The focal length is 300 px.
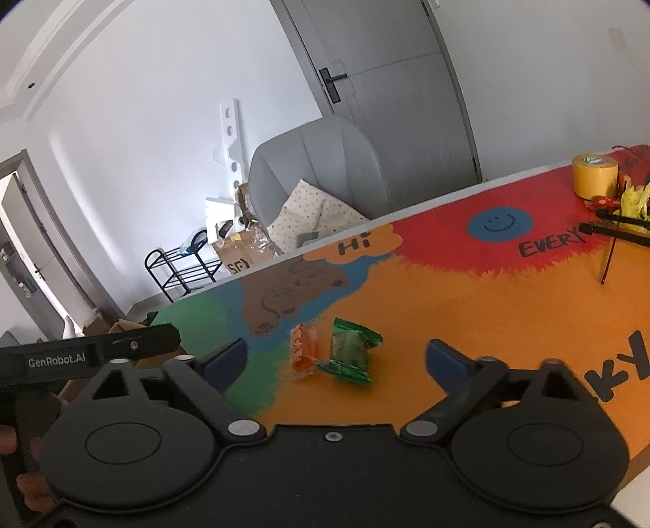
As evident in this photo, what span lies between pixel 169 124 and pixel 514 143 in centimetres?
208.5

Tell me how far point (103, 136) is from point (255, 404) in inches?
97.41

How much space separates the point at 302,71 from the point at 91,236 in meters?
2.309

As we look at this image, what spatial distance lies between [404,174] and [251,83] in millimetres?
1142

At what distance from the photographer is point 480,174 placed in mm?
1820

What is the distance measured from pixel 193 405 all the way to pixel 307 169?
106.1 centimetres

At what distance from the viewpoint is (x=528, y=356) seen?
0.676ft

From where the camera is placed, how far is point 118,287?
2.417 meters

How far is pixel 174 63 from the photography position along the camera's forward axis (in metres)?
1.445

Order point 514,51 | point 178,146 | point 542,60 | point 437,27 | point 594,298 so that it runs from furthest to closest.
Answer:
1. point 178,146
2. point 437,27
3. point 514,51
4. point 542,60
5. point 594,298

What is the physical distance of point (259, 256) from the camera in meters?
1.850

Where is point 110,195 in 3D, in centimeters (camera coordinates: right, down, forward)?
(-182.5, -59.2, 192.9)

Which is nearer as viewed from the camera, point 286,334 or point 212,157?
point 286,334

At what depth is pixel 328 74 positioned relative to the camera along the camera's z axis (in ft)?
5.048

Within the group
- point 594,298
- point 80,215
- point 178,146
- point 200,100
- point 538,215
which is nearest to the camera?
point 594,298

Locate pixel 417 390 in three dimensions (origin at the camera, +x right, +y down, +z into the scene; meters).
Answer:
(0.069, 0.102, 0.231)

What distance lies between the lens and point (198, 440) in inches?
1.93

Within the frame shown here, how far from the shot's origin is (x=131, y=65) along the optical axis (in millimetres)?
1402

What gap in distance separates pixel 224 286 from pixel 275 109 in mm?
1519

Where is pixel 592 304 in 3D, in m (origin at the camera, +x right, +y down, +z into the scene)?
(0.244, 0.034, 0.207)

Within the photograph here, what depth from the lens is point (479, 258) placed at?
13.00 inches

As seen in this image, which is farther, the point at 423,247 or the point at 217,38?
the point at 217,38

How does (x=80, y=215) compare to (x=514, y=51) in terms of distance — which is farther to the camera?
(x=80, y=215)
